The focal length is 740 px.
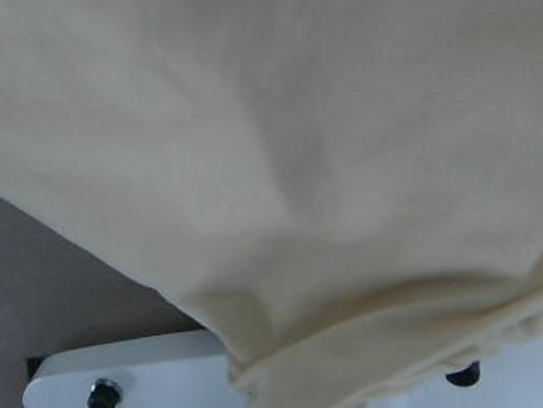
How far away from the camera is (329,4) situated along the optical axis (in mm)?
204

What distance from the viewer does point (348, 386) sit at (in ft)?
0.75

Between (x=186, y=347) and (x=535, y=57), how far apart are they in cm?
14.3

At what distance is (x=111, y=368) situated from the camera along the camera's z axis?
267 mm

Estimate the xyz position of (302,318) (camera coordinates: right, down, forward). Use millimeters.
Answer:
(9, 35, 236)

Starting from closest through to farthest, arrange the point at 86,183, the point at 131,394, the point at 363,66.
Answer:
the point at 363,66 → the point at 86,183 → the point at 131,394

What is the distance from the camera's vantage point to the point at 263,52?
210 mm

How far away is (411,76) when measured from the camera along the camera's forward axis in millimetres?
205

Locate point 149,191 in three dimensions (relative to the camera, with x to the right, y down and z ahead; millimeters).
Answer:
(-37, -4, 226)

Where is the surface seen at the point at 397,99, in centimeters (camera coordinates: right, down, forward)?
(3.4, -2.9, 20.7)

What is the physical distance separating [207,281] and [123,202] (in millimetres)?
37

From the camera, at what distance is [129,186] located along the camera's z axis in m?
0.23

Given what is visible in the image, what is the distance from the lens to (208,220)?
0.749 ft

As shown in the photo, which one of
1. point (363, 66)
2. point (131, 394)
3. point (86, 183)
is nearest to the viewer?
point (363, 66)

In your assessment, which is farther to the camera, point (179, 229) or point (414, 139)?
point (179, 229)

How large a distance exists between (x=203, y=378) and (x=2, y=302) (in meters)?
0.08

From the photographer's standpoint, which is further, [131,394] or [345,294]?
[131,394]

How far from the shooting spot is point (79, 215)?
0.23m

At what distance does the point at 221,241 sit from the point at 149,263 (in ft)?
0.09

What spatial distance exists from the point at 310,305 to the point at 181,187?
0.05m

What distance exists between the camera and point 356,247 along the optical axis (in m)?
0.22

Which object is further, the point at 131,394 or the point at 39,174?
the point at 131,394

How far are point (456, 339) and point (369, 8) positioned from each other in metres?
0.09
